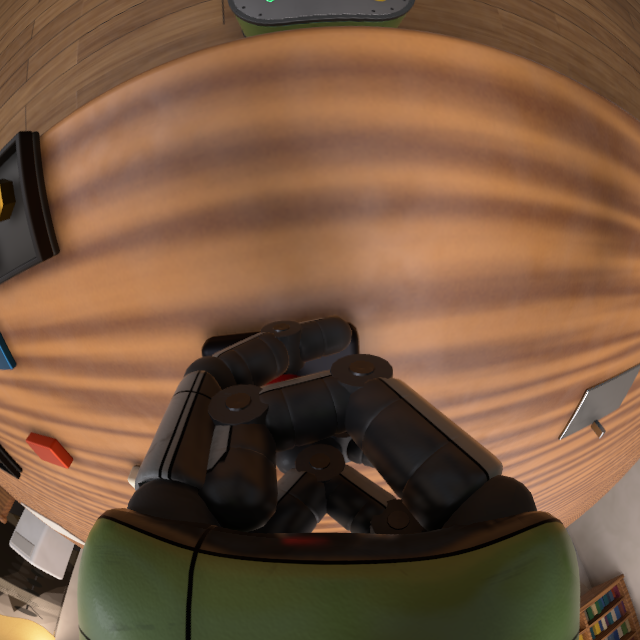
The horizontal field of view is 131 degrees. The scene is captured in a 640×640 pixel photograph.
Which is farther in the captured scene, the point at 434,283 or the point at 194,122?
the point at 434,283

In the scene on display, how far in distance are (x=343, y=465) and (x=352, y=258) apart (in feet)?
0.361

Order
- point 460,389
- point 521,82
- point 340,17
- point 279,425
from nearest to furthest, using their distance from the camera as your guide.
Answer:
1. point 279,425
2. point 521,82
3. point 460,389
4. point 340,17

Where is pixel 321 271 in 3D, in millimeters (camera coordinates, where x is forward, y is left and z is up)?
(159, -1, 28)

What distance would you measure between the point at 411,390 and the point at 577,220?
0.694ft

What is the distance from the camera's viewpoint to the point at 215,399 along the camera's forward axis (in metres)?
0.066

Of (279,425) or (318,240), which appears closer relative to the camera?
(279,425)

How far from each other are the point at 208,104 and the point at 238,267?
9.7 centimetres

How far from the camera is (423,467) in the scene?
0.044m

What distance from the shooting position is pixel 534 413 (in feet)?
0.787

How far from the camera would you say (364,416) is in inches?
2.42

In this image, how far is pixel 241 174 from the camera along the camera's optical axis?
0.131 metres

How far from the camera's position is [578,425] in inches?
10.40

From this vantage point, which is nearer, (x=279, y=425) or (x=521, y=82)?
(x=279, y=425)

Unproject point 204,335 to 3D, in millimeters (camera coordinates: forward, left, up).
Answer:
(177, 77, -10)

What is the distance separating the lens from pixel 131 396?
0.205 m

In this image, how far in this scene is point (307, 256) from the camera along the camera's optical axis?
0.155 meters

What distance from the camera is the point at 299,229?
147 millimetres

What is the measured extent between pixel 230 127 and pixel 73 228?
13.1cm

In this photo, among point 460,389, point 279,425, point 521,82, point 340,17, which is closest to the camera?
point 279,425

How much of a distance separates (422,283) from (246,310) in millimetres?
110

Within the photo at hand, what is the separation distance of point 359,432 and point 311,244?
0.373 feet

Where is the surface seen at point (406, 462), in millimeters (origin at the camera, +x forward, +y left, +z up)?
(47, -17, -27)
